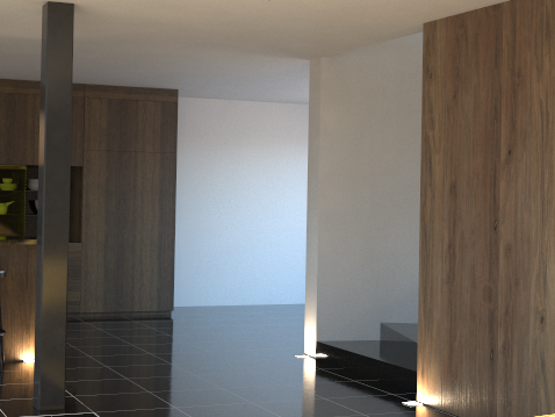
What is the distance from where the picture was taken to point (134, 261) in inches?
474

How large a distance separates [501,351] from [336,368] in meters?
2.40

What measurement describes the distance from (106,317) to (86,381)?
406 centimetres

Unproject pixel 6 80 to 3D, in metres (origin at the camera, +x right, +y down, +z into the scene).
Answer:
(-3.04, -1.43, 11.35)

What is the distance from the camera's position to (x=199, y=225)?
1331cm

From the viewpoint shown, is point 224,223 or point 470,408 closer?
point 470,408

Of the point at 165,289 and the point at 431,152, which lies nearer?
the point at 431,152

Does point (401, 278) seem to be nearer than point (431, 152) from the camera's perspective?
No

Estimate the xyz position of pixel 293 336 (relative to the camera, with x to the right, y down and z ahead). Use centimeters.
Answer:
(16, 132, 1070)

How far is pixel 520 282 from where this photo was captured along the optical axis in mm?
6394

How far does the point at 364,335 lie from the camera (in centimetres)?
941

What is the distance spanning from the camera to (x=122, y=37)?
8.22 metres

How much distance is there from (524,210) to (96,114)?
6.60m

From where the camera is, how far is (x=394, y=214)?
9.45 m

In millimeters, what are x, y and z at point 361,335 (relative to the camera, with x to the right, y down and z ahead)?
(755, 1141, 9401)

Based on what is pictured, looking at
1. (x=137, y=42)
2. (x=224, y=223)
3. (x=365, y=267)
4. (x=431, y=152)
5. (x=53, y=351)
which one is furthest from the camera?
(x=224, y=223)

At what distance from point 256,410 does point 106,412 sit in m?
1.00

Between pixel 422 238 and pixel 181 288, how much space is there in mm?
6319

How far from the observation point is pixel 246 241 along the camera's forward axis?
13596 millimetres

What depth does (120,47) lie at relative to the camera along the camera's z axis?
28.7ft

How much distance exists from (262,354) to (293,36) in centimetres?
300

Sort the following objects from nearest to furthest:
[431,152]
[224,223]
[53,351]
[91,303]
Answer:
[53,351] → [431,152] → [91,303] → [224,223]

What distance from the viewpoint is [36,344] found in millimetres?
6786
